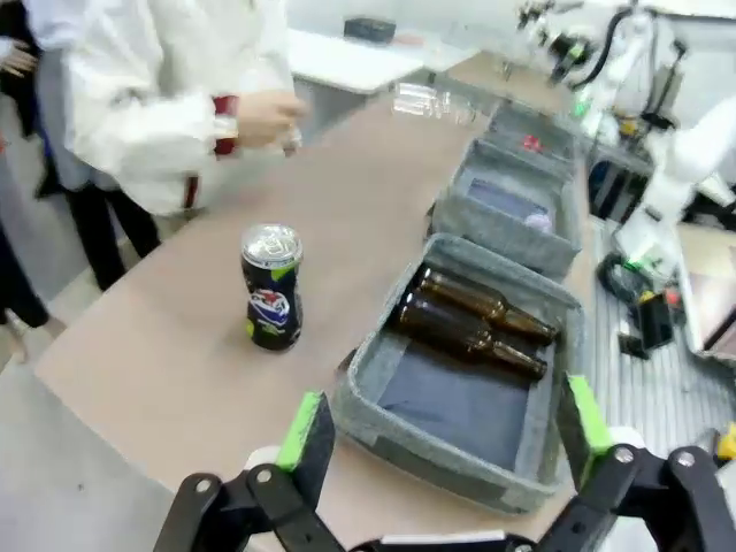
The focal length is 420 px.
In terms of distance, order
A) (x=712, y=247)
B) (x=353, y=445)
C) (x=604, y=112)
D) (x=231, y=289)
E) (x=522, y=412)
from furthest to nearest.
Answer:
(x=604, y=112)
(x=712, y=247)
(x=231, y=289)
(x=522, y=412)
(x=353, y=445)

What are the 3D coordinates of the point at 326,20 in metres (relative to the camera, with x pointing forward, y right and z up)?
(2.105, -0.248, 1.540)

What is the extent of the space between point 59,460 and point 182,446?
3.723ft

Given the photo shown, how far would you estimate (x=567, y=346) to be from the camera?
1.501ft

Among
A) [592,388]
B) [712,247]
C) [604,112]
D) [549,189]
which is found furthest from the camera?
[604,112]

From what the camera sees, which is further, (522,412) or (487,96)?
(487,96)

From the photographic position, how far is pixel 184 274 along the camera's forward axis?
489 mm

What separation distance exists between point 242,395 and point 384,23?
2076mm

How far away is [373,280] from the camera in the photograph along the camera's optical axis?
0.549m

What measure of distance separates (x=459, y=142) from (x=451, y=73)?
1048 mm

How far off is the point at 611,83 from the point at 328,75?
135.2 cm

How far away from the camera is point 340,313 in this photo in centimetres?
49.7

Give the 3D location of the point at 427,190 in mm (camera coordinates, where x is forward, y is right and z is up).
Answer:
(744, 108, 168)

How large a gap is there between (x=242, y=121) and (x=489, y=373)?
454mm

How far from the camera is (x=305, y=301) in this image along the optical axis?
0.498 metres

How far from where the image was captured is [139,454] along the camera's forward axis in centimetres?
32.1

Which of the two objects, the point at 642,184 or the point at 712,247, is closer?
the point at 712,247

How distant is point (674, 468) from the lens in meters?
0.079

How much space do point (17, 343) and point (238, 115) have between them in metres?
1.380

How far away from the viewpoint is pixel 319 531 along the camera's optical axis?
0.266 feet

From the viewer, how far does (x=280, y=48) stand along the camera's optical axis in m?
0.674

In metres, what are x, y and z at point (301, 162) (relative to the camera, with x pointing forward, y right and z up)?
(0.729, -0.120, 0.217)
